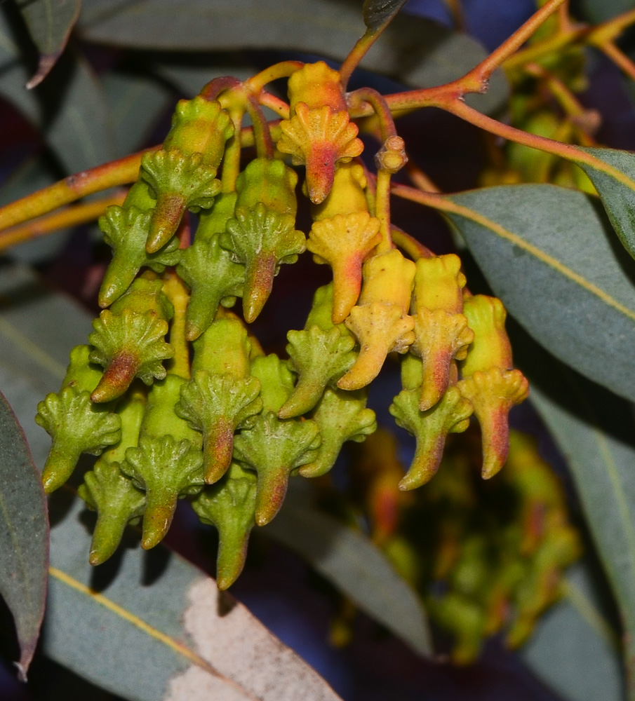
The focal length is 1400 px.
Input: How much is the distance from the bud cluster located at (209, 357) to the spot at (608, 551)? Use m.
Output: 0.097
Input: Please estimate how far the yellow-green stem located at (178, 323) lies from the yellow flower bud located at (491, 378). Use m.
Output: 0.040
Input: is the camera less than 0.3 meters away from the bud cluster located at (209, 357)
Reply YES or NO.
Output: YES
